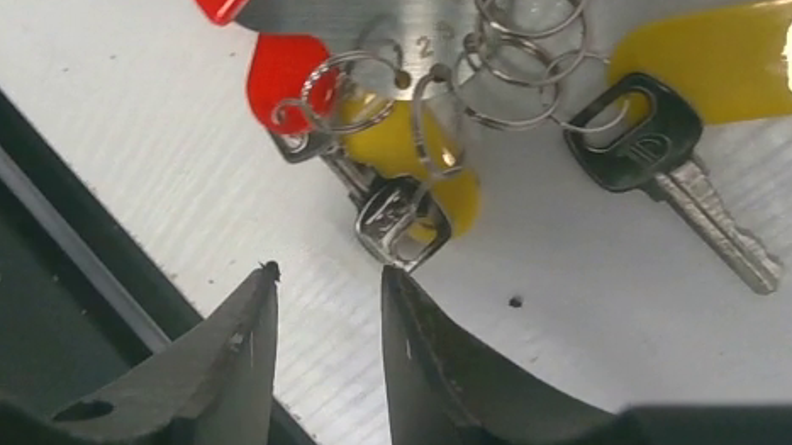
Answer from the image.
**If you index the photo as a matrix with rows counted from the top, does the yellow tag at pixel <770, 58> sit in a later row than the silver key at pixel <684, 187>?
1. yes
2. no**
2

**If this image loads line by line from the top down, which of the yellow tag at pixel <770, 58> or the silver key at pixel <684, 187> appears on screen first?
1. the yellow tag
2. the silver key**
1

